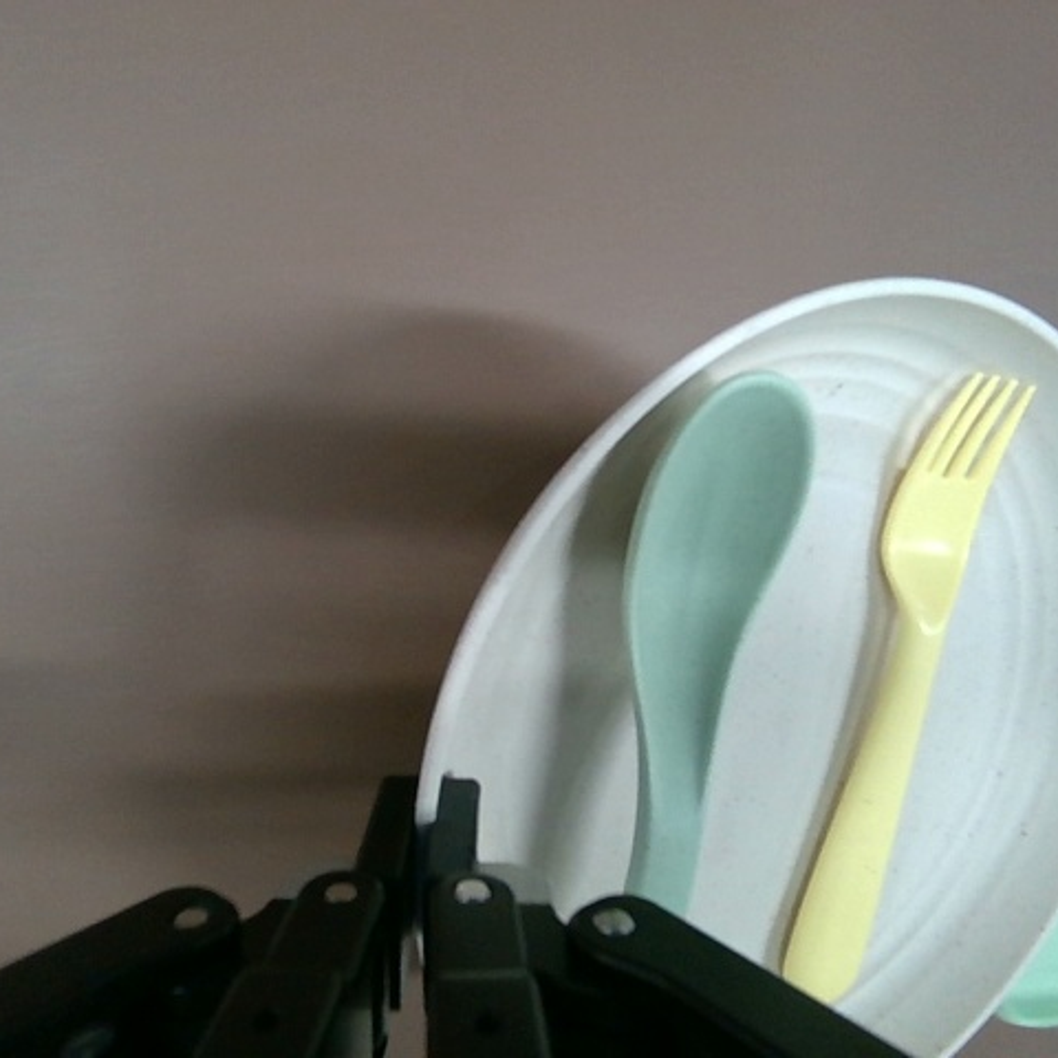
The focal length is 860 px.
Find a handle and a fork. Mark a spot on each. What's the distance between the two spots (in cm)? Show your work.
Handle: at (829, 937), depth ≈ 21.4 cm
Fork: at (931, 519), depth ≈ 19.9 cm
Difference in the image plane ≈ 10.7 cm
Depth difference = 21.4 - 19.9 = 1.5 cm
Distance = sqrt(difference in the image plane^2 + depth difference^2) = sqrt(10.7^2 + 1.5^2) = 10.8 cm
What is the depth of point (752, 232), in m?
0.268
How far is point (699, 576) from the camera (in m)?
0.160
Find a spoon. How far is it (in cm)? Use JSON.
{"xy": [721, 505], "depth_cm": 15.9}
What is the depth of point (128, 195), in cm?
21.3
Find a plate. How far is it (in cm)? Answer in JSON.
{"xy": [1039, 688], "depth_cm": 22.4}
